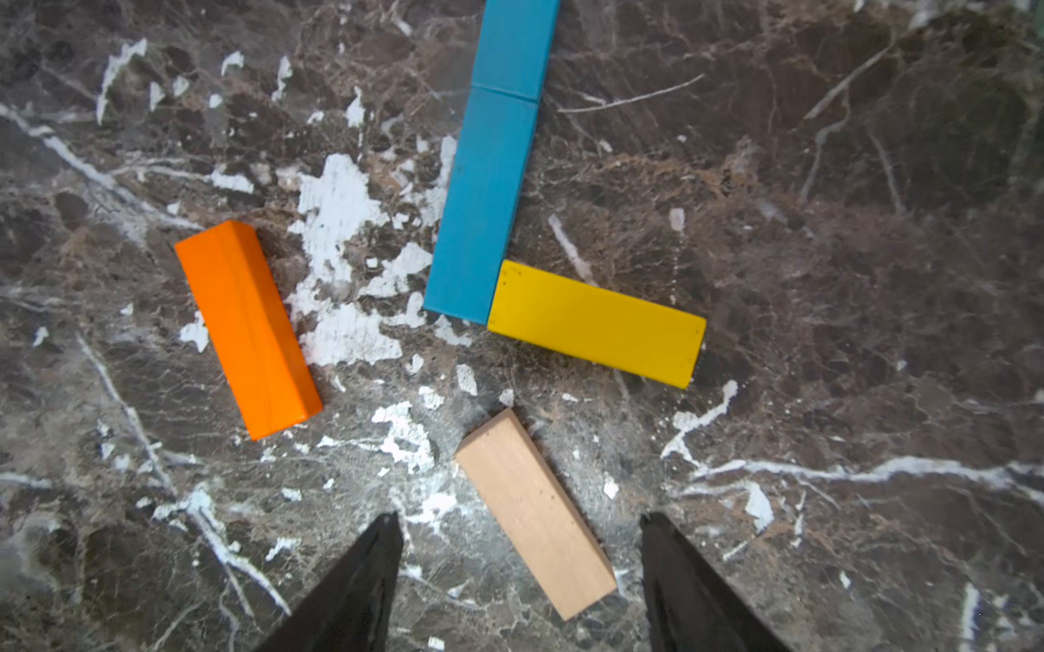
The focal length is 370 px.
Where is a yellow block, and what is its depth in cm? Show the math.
Pixel: (603, 327)
Edges: (495, 295), (697, 354)
Apparent size = sqrt((697 - 495)^2 + (354 - 295)^2) = 210 px
Actual size: about 8.9 cm
Depth = focal length * actual size / apparent size = 370 * 8.9 / 210 = 15.7 cm
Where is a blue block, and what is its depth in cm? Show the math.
Pixel: (498, 116)
Edges: (447, 198), (513, 214)
Apparent size = sqrt((513 - 447)^2 + (214 - 198)^2) = 68 px
Actual size: about 2.9 cm
Depth = focal length * actual size / apparent size = 370 * 2.9 / 68 = 15.8 cm
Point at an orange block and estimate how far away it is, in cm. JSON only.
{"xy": [223, 259], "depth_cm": 16.1}
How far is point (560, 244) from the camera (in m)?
0.170
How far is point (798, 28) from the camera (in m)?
0.160
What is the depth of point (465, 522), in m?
0.181
